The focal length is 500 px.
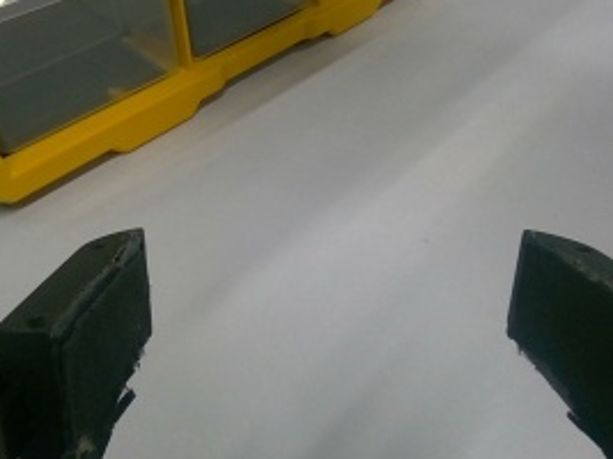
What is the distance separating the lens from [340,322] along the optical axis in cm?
22.2

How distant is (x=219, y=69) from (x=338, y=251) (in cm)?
14.8

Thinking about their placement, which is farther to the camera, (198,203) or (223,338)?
(198,203)

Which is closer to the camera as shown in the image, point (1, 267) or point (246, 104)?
point (1, 267)

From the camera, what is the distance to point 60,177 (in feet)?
0.903

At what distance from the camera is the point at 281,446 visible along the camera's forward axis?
18.7 centimetres

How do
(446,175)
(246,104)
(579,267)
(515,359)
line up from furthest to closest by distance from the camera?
(246,104) > (446,175) > (515,359) > (579,267)

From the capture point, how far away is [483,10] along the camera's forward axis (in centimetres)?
42.3

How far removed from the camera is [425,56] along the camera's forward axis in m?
0.372

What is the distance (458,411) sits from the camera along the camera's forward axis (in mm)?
198

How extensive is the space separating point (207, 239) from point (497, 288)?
14.2cm

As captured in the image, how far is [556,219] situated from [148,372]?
0.218 meters

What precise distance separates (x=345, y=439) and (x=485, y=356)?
0.071 meters

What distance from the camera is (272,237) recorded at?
25.3cm

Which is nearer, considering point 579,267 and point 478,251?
point 579,267

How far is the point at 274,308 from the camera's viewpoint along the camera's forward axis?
0.739 feet

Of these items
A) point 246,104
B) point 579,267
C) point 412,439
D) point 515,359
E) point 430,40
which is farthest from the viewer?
point 430,40

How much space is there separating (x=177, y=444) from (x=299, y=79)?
25.0cm

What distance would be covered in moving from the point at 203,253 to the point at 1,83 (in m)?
0.123

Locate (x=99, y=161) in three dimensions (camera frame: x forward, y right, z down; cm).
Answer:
(28.5, -12.0, -3.9)

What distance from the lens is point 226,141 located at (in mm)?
300

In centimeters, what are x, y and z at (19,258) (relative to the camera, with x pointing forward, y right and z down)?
(23.8, -14.1, 1.4)

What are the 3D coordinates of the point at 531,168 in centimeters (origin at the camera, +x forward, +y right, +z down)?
(29.3, 13.0, -3.5)
